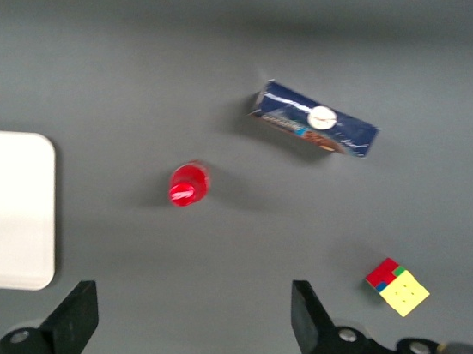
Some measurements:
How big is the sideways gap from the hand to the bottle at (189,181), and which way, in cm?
Left: 1.8 centimetres.
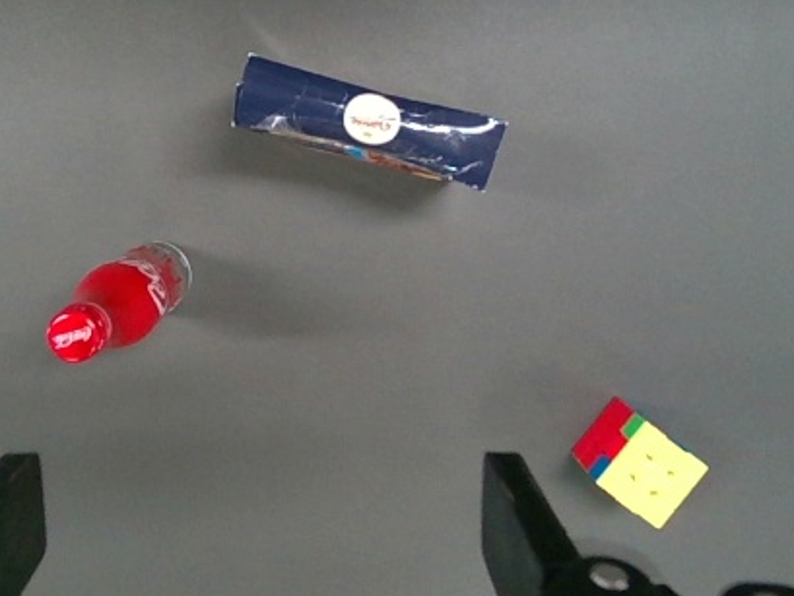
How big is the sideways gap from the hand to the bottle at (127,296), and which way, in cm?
Left: 9.4 centimetres.
